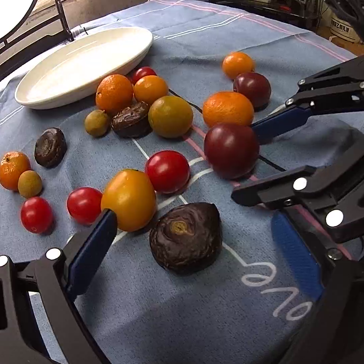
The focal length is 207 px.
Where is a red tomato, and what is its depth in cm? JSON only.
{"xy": [167, 170], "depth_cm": 13.7}
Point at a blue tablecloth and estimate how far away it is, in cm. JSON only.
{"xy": [163, 304], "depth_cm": 9.2}
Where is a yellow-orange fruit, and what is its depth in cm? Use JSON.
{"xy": [129, 199], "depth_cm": 11.5}
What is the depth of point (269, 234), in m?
0.12
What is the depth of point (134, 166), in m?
0.17
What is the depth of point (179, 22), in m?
0.43
